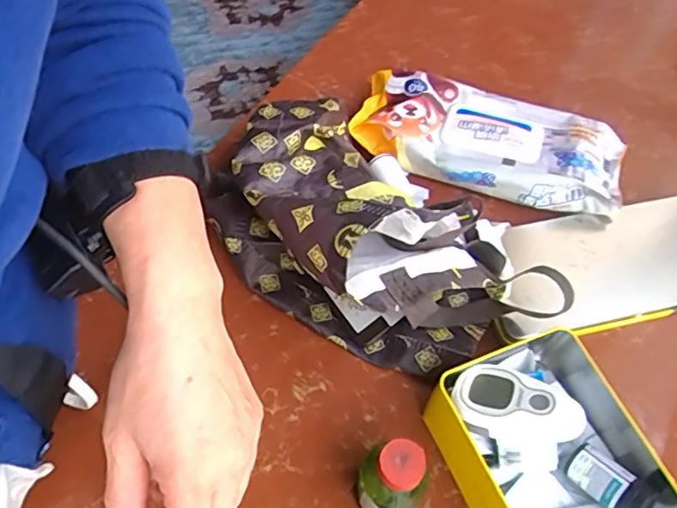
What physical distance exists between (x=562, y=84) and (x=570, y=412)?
0.502 metres

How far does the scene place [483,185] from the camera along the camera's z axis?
0.586 m

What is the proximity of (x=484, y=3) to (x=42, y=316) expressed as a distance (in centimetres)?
71.0

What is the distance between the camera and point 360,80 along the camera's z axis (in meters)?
0.714

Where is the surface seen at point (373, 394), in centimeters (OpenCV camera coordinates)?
(3.0, 11.9, 49.4)

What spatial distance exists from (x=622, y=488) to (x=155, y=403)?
0.331 meters

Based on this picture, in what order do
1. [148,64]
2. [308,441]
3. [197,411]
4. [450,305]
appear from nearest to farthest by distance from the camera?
[197,411] → [148,64] → [308,441] → [450,305]

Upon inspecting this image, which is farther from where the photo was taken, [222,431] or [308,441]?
[308,441]

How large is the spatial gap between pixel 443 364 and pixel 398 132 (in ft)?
0.789

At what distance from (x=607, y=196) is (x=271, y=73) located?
3.029 feet

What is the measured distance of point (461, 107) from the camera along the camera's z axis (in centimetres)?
62.2

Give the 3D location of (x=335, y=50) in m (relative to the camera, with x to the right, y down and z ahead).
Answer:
(-0.004, -0.261, 0.743)

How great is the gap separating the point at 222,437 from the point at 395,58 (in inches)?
22.87

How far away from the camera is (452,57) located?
29.19 inches

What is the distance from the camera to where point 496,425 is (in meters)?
0.407

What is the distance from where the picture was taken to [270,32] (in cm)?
138.2

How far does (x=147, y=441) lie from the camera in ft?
0.945

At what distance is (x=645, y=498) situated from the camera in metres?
0.407

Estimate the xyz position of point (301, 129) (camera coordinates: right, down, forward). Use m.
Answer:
(-0.032, -0.111, 0.514)

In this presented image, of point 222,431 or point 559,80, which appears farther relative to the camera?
point 559,80

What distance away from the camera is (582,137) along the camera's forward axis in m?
0.598

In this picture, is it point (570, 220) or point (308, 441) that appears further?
point (570, 220)

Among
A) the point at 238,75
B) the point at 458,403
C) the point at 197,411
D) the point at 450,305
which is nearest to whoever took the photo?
the point at 197,411
